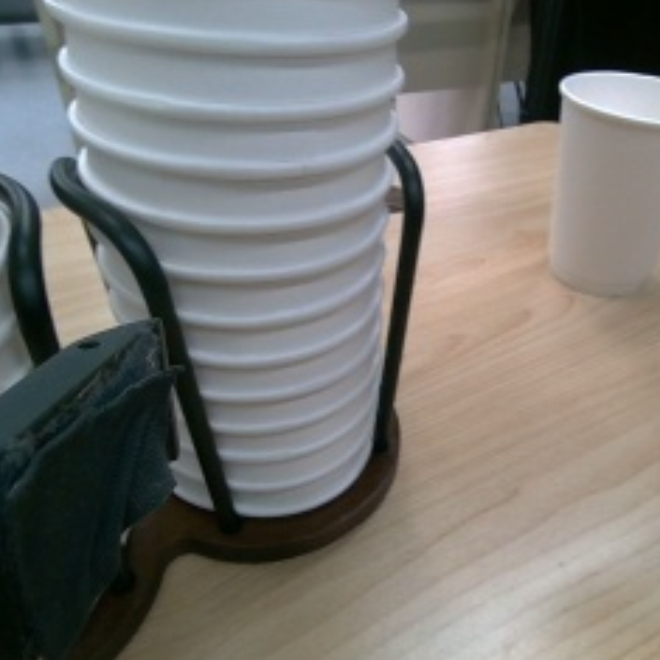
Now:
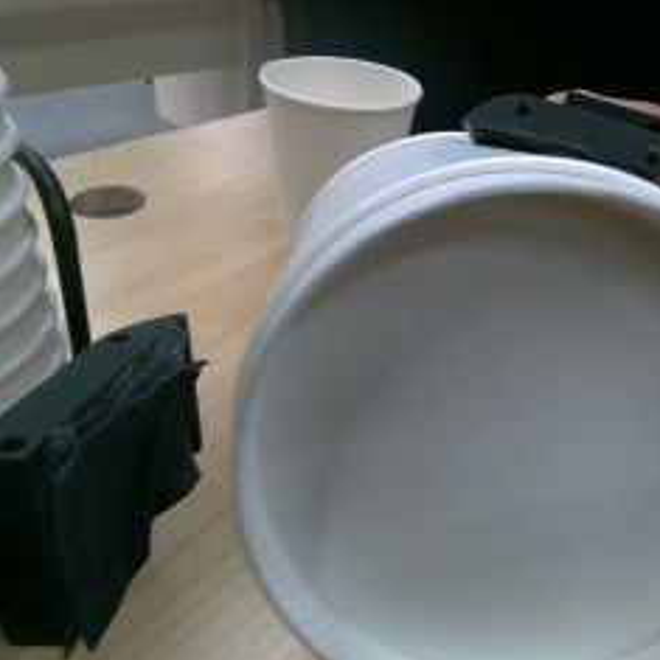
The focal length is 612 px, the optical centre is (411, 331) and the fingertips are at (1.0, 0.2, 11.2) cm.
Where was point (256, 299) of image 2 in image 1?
[519, 305]
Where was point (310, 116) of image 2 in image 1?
[611, 129]
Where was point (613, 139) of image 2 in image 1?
out of view
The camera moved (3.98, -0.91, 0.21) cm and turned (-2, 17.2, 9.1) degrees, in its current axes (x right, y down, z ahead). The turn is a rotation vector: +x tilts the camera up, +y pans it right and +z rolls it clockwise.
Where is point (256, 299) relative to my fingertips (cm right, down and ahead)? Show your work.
Match in image 1: (519, 305)
Lens distortion: small
Without the rotation = (519, 305) rotated by (2, -17.2, -9.1) degrees = (327, 282)
Shift in x = 327 - 256 = 71 px
Pixels from centre = 327 - 411 = -84 px
Depth = (focal length * move right - pixels from centre * move ahead) / shift = (612 * 3.98 - (-84) * 0.21) / 71 = (2435.76 - (-17.64)) / 71 = 2453.4 / 71 = 34.6 cm
Right of the camera = (x - centre x) * depth / focal length = (256 - 411) * 34.6 / 612 = -8.8 cm
Down from the camera = (y - centre y) * depth / focal length = (299 - 331) * 34.6 / 612 = -1.8 cm
From the fingertips = (right, down, depth) - fingertips = (-8.8, -1.8, 34.6) - (1.0, 0.2, 11.2) = (-9.8, -2.0, 23.4) cm
Between the fingers? no
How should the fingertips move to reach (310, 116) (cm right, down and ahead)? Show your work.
Match in image 1: (611, 129)
Lens distortion: small
Without the rotation = (611, 129) rotated by (2, -17.2, -9.1) degrees = (388, 100)
Shift in x = 388 - 310 = 78 px
Pixels from centre = 388 - 411 = -23 px
Depth = (focal length * move right - pixels from centre * move ahead) / shift = (612 * 3.98 - (-23) * 0.21) / 78 = (2435.76 - (-4.83)) / 78 = 2440.59 / 78 = 31.3 cm
Right of the camera = (x - centre x) * depth / focal length = (310 - 411) * 31.3 / 612 = -5.2 cm
Down from the camera = (y - centre y) * depth / focal length = (116 - 331) * 31.3 / 612 = -11.0 cm
From the fingertips = (right, down, depth) - fingertips = (-5.2, -11.0, 31.3) - (1.0, 0.2, 11.2) = (-6.2, -11.2, 20.1) cm
Between the fingers? no
